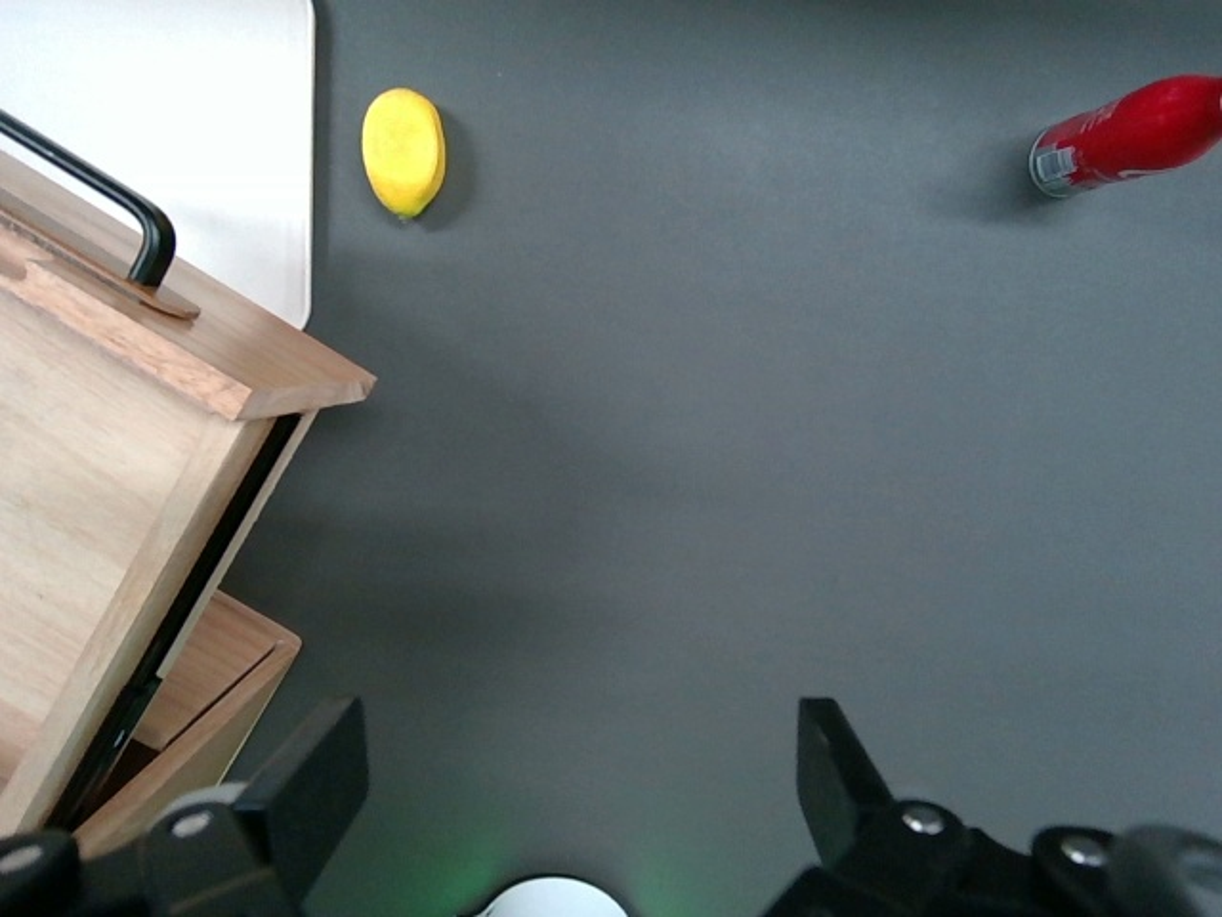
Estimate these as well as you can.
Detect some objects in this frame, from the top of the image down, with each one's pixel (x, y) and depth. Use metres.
white tray: [203, 109]; 0.533 m
red bottle: [1165, 125]; 0.416 m
yellow lemon: [403, 140]; 0.506 m
wooden cabinet: [144, 434]; 0.360 m

